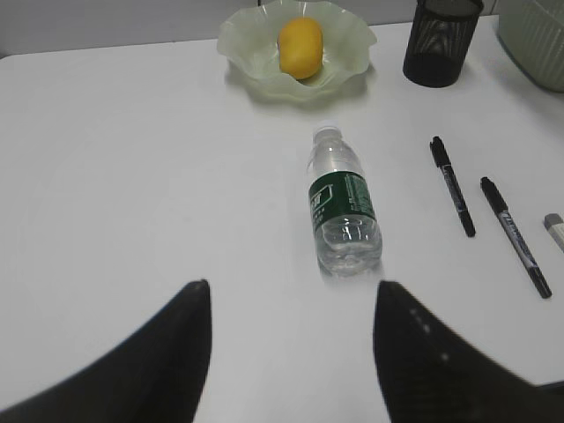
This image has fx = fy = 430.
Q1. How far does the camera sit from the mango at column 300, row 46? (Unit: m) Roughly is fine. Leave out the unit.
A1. 0.58

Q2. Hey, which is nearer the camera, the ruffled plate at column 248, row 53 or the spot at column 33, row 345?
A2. spot at column 33, row 345

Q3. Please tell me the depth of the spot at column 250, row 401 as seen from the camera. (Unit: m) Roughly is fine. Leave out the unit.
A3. 0.33

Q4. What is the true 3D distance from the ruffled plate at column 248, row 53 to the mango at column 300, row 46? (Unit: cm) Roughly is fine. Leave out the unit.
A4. 9

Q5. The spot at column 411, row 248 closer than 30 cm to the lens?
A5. no

